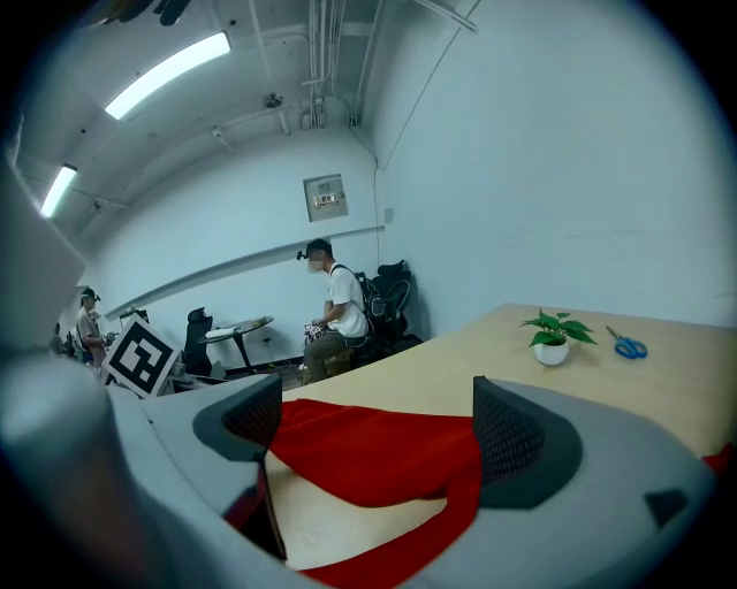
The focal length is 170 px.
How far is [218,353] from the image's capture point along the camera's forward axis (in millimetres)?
1787

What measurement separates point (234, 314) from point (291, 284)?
84.3cm

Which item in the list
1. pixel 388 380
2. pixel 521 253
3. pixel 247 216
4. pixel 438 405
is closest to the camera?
pixel 438 405

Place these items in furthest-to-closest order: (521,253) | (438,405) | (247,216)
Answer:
(247,216) > (521,253) > (438,405)

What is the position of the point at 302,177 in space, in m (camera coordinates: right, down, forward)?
(-0.799, -1.363, 1.758)

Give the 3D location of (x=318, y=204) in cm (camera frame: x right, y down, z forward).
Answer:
(-59.6, -102.8, 183.7)

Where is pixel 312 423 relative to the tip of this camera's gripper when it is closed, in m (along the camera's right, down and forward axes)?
(-0.077, 0.138, 0.107)

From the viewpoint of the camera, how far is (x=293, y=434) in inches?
7.91

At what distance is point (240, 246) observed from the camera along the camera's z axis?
1.712 m

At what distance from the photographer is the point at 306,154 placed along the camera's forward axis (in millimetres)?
1730

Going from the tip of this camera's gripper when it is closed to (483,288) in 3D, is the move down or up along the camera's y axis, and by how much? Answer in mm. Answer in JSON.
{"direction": "up", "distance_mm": 82}

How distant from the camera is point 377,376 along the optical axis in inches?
13.20

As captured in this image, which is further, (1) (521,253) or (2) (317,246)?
(2) (317,246)

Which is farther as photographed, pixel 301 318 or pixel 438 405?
pixel 301 318

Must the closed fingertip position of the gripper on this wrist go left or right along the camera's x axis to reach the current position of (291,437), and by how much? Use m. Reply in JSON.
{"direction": "left", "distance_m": 0.105}

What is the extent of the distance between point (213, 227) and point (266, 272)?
915 mm

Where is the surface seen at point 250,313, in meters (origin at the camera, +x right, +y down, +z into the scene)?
(-1.434, 0.242, 1.846)

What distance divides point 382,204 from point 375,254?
0.612 m

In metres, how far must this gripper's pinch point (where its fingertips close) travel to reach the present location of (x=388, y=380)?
0.242

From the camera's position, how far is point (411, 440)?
170 millimetres

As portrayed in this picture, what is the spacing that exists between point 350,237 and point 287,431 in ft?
6.316

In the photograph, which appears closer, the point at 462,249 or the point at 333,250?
the point at 462,249

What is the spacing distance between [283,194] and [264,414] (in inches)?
89.01

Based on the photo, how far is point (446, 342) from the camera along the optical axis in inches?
16.13

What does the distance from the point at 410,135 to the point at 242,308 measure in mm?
2451

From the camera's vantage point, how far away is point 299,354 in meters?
2.014

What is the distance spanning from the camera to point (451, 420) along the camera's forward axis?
0.606ft
